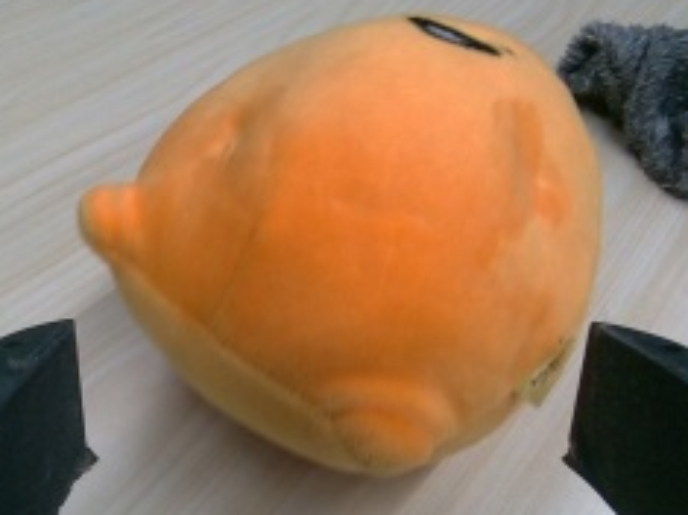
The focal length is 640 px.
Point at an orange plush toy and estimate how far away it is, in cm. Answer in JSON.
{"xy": [355, 238], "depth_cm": 13.3}
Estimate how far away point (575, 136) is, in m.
0.163
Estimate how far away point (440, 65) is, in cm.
14.9
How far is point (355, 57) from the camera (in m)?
0.150
